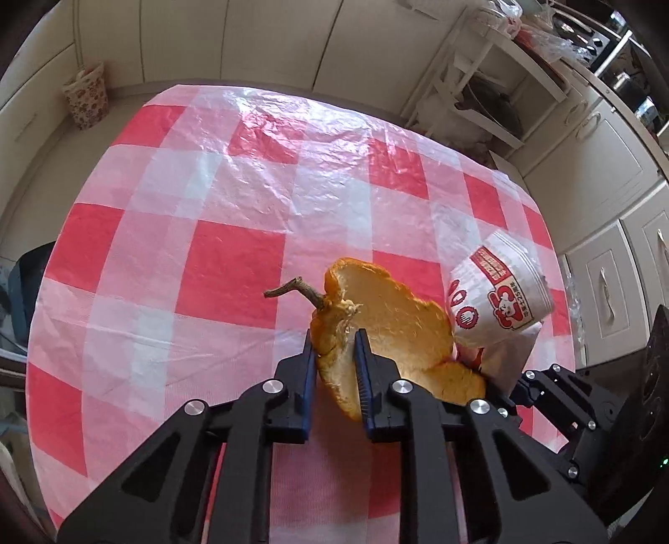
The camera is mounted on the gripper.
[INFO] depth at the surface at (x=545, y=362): 176 millimeters
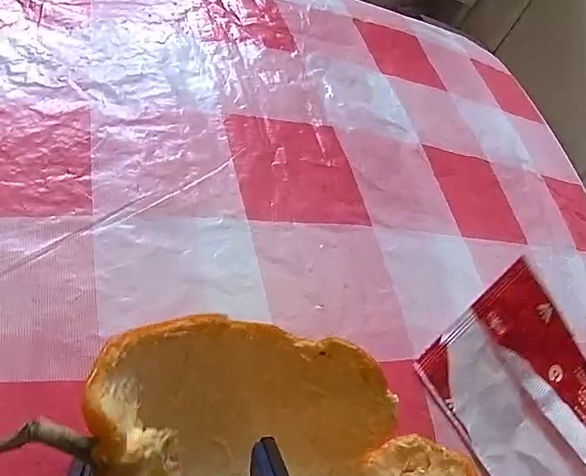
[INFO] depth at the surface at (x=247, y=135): 202 millimeters
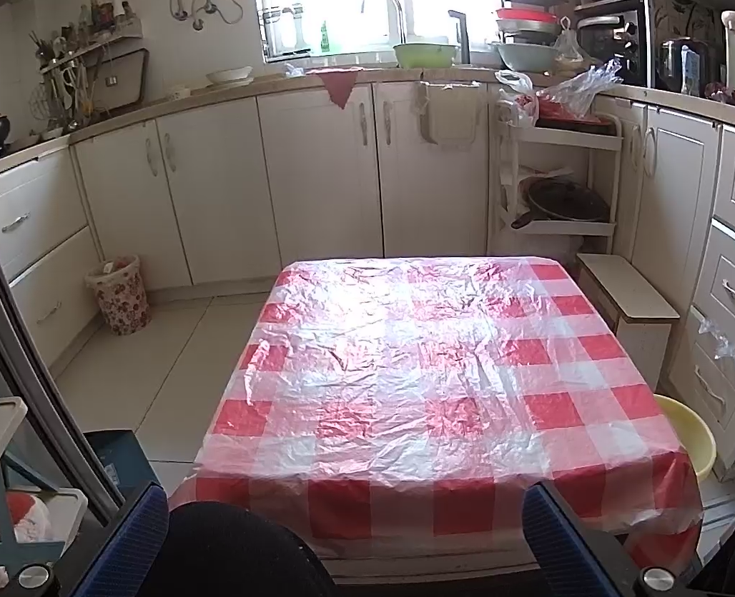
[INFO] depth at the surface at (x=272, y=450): 394 millimeters
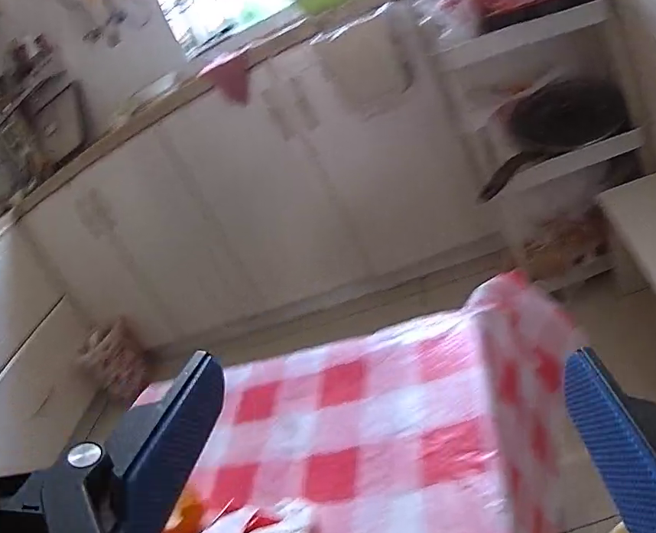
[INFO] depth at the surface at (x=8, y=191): 1816 millimeters
